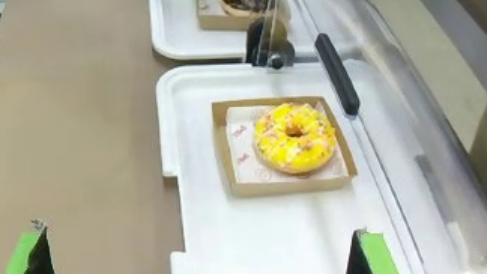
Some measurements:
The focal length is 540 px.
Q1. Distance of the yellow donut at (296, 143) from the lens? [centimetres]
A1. 59.2 centimetres or so.

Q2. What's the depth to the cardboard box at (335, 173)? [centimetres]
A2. Roughly 58.3 centimetres.

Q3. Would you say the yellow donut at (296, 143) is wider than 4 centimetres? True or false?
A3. True

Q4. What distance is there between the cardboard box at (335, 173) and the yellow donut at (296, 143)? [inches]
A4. They're about 2.2 inches apart.

